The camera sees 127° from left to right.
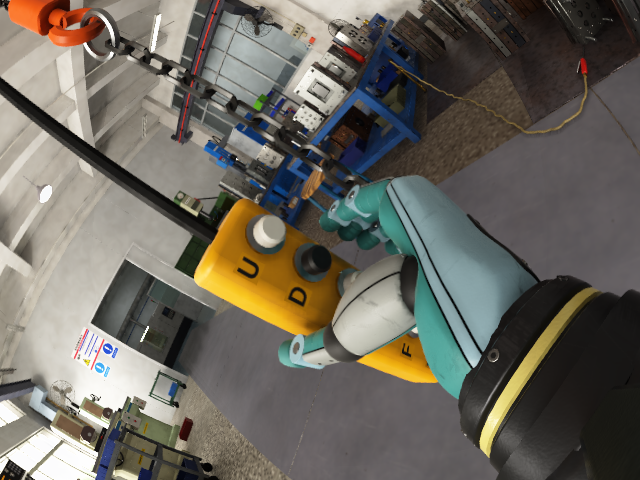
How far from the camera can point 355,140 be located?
2.302 m

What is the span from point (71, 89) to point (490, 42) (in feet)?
18.991

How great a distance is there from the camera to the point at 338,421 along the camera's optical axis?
1.042 metres

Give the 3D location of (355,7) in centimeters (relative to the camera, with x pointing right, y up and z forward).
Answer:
(60.4, 395.5, 377.4)

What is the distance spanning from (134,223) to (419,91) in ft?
21.761

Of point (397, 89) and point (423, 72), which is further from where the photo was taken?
point (423, 72)

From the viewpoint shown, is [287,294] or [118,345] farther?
[118,345]

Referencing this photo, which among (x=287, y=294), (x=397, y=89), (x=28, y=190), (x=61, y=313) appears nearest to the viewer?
(x=287, y=294)

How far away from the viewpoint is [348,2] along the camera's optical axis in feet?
12.218

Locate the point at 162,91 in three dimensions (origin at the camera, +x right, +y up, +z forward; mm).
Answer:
(-4309, 4062, 6360)

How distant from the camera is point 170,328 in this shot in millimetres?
12514

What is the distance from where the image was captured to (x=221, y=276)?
15.6 centimetres

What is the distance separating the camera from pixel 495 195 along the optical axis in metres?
0.950

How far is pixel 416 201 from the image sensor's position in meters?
0.111

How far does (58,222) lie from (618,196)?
811.8 centimetres

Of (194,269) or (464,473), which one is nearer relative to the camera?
(464,473)

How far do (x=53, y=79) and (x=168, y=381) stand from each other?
253.35 inches

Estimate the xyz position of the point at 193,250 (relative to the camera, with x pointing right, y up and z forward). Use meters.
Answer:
(-2.211, -0.184, 4.717)

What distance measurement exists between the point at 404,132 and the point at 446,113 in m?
0.313

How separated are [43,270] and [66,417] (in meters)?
4.164

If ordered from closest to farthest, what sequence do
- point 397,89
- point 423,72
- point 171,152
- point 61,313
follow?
point 397,89
point 423,72
point 61,313
point 171,152

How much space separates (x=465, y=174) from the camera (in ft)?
3.859

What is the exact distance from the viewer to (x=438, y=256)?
8.5 centimetres
